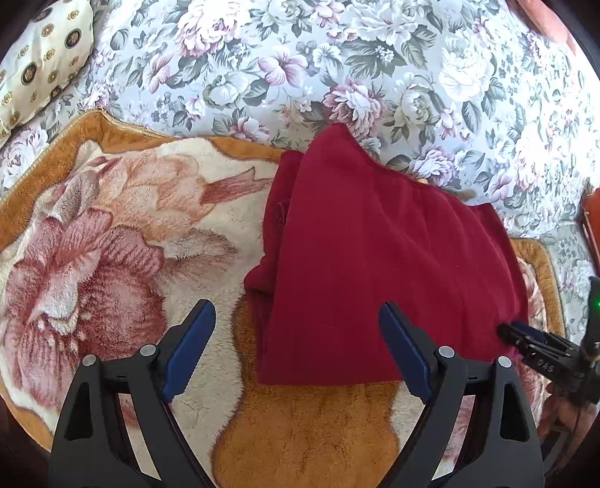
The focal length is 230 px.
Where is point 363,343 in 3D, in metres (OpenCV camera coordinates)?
(0.049, 0.072, 0.155)

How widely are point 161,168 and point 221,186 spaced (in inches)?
3.52

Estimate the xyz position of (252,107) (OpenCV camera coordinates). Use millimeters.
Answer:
(-62, -190, 274)

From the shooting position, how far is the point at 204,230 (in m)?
0.208

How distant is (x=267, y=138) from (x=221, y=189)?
11.7cm

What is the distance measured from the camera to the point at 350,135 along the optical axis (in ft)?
0.720

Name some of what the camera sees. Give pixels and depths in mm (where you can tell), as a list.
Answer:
- floral bedspread (337, 56): 226 mm
- cream patterned pillow (41, 56)
- dark red garment (378, 270): 185 mm

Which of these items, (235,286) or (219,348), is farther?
(235,286)

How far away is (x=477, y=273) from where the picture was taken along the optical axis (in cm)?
21.5

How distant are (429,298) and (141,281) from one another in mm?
252

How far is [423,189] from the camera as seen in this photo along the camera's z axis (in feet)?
0.853

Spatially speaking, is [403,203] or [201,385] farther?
[403,203]

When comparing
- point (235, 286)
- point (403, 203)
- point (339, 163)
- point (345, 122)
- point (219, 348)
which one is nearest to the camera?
point (219, 348)

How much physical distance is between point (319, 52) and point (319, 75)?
3.6 centimetres

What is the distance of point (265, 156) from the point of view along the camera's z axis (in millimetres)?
294

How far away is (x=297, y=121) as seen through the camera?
0.924 feet

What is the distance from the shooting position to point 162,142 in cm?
29.1

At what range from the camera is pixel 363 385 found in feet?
0.518
